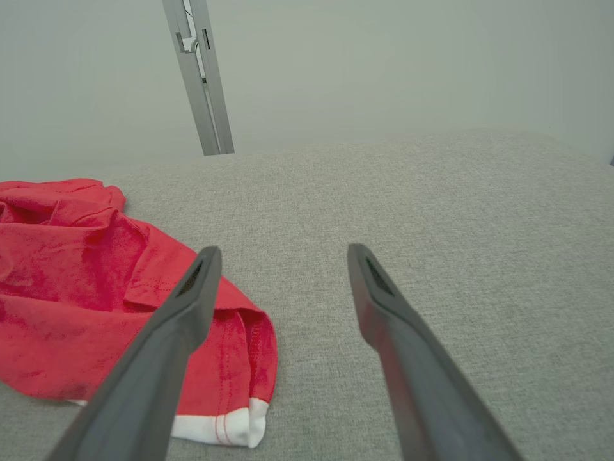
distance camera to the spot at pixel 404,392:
6.9 cm.
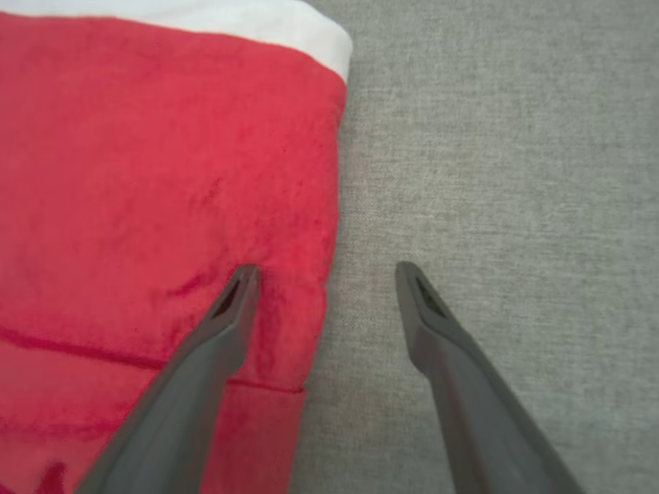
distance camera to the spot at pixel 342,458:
10.4 cm.
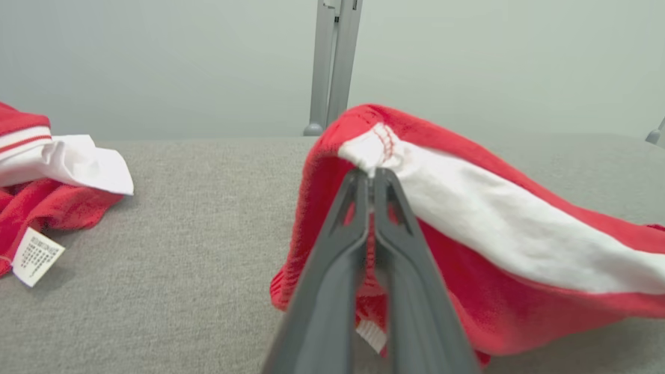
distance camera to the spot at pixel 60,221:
24.9 cm.
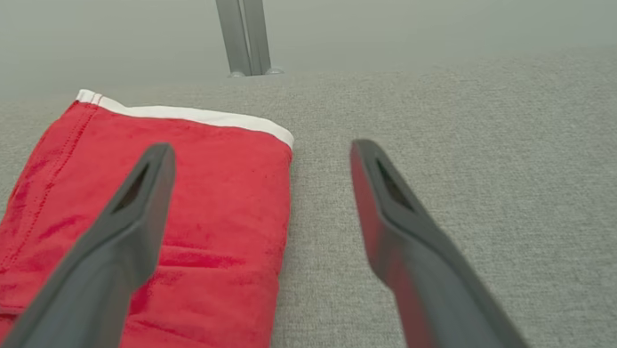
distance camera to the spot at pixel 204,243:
21.7 cm.
